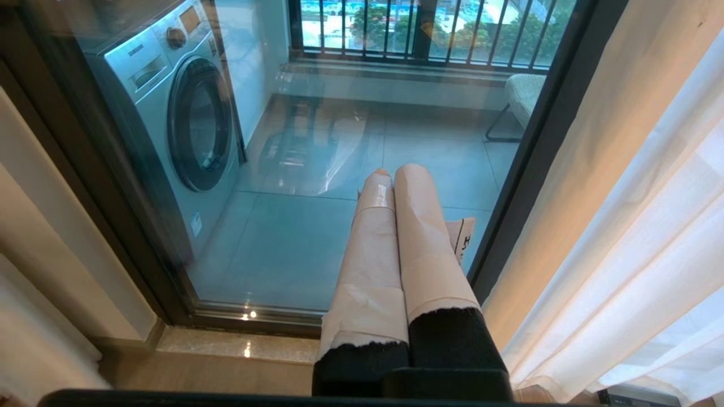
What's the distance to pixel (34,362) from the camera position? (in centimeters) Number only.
89.5

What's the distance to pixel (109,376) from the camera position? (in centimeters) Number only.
116.7

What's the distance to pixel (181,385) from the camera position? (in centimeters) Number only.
116.2

